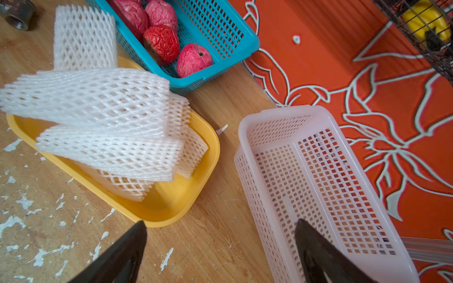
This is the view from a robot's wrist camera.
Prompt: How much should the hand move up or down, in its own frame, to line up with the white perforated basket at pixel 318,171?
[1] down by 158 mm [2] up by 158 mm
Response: 1

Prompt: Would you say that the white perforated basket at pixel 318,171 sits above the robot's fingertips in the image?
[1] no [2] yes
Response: 2

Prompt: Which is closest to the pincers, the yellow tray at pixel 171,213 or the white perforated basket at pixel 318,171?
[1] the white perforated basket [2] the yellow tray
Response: 2

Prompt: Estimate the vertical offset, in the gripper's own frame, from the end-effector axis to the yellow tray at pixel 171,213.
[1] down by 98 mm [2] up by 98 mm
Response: 1

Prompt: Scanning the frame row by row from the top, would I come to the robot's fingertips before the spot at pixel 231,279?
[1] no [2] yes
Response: 2

